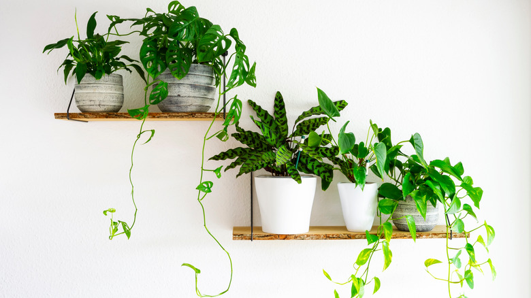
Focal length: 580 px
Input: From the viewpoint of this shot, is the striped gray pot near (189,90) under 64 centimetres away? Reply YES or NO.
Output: NO
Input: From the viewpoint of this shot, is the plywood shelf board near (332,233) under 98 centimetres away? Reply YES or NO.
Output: NO
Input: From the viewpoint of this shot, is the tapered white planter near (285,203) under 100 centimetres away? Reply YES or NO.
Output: NO
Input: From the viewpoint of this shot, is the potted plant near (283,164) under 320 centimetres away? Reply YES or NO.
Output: YES
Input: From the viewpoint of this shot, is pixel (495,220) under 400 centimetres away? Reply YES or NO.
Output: YES
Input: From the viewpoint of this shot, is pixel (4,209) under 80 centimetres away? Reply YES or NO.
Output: NO
